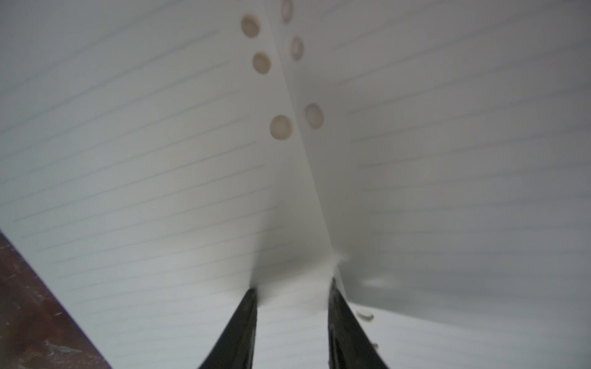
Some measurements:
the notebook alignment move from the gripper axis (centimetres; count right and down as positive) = 0, -7
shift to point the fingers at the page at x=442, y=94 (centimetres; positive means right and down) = 4, -8
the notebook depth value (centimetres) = 7
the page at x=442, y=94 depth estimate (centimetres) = 6
